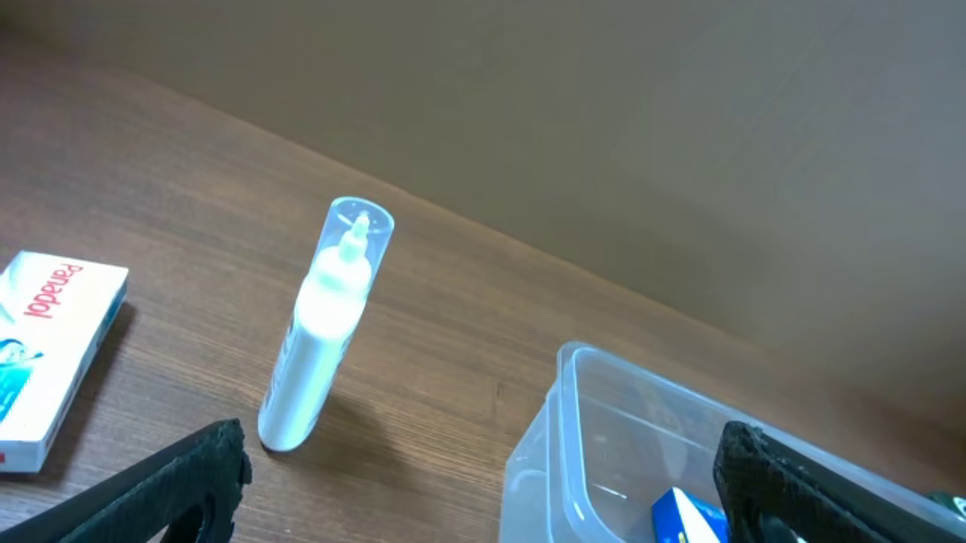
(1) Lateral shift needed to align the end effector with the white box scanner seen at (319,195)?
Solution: Not found
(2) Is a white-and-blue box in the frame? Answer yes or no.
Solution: Yes
